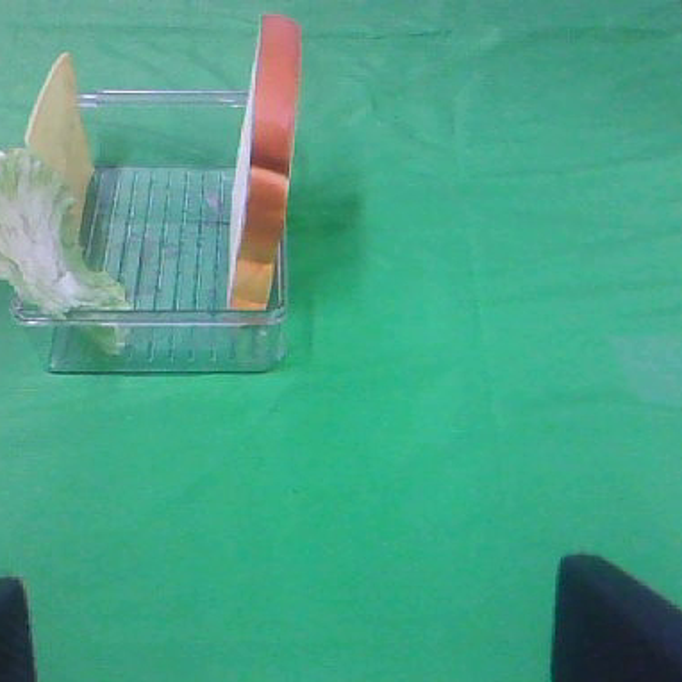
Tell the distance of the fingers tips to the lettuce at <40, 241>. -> 35.5 cm, roughly.
